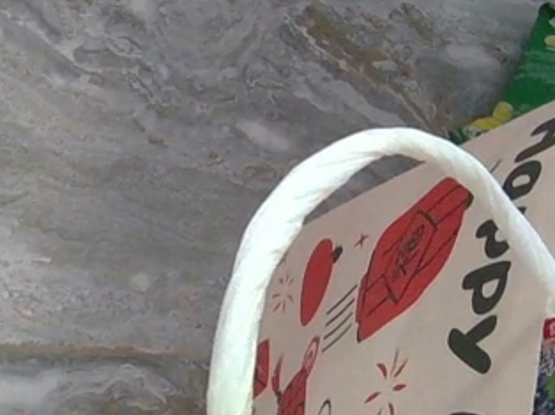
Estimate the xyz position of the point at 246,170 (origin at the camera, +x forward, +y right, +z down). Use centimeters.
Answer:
(40.8, -1.9, -2.2)

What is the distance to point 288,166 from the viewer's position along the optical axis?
0.414 meters

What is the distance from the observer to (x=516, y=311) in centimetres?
13.8

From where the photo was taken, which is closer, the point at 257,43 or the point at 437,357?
the point at 437,357

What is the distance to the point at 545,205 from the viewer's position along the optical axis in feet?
0.470

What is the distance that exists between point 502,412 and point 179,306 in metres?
0.264

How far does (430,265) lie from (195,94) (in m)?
0.265

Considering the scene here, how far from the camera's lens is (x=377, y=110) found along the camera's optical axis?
44.1 centimetres

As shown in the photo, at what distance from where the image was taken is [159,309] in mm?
373

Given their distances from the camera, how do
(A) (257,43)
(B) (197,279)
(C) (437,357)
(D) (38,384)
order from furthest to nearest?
(A) (257,43), (B) (197,279), (D) (38,384), (C) (437,357)

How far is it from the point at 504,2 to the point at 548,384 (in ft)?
1.031

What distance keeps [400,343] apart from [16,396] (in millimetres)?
243

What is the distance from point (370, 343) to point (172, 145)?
0.239 meters

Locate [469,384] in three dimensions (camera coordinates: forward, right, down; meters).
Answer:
(0.142, 0.038, 0.035)

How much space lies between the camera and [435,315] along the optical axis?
0.163 m

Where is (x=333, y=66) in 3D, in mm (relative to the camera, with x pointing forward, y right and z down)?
(441, 34, -89)

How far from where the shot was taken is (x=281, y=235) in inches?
3.03

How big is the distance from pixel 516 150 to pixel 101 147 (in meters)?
0.273

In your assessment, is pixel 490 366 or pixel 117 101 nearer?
pixel 490 366

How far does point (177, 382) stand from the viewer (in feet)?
1.198

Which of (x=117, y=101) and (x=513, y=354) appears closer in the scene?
(x=513, y=354)

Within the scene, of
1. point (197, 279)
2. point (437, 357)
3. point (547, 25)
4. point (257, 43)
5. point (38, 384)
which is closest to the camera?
point (437, 357)

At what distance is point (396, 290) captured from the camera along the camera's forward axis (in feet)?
0.615
